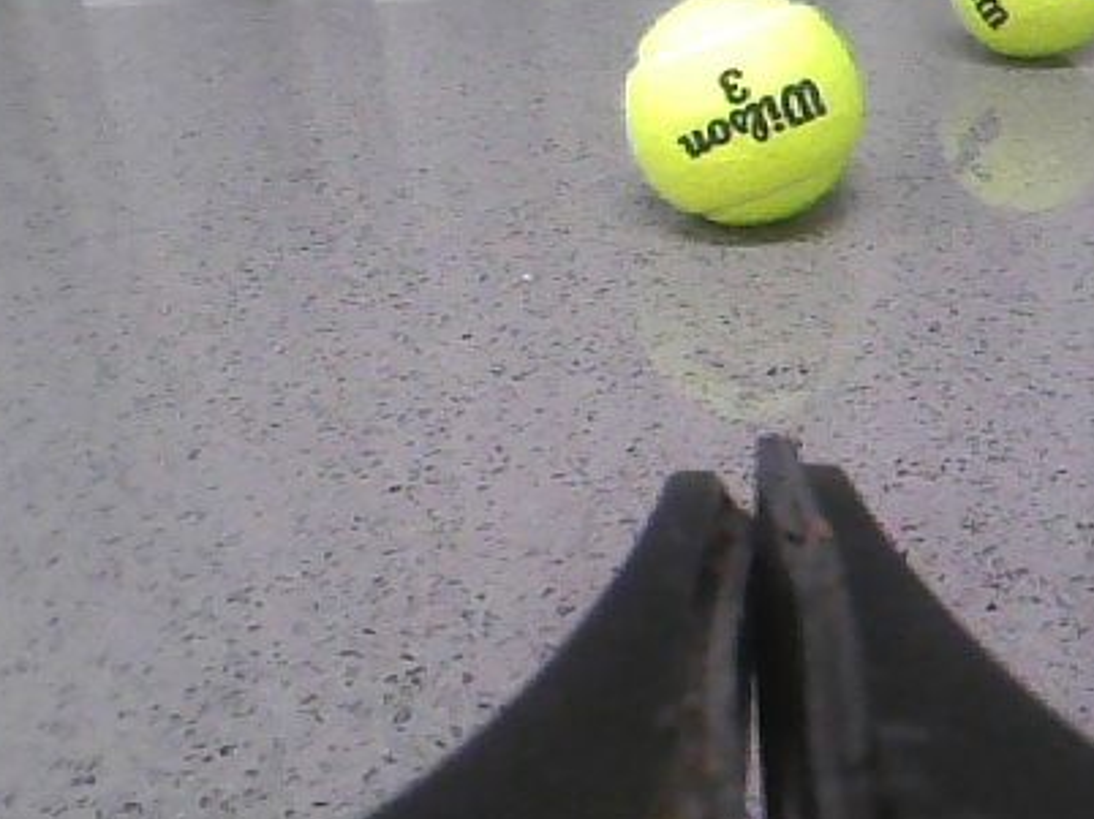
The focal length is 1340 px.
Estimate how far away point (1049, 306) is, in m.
0.333
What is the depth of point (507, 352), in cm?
31.5
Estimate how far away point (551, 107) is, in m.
0.483
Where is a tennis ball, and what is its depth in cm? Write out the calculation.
Location: (741, 104)
Endpoints: (627, 106), (864, 106)
Size in pixels = 864 − 627 = 237 px
Actual size ≈ 6.3 cm
Depth = focal length × actual size / size in pixels = 1340 × 6.3 / 237 = 35.6 cm
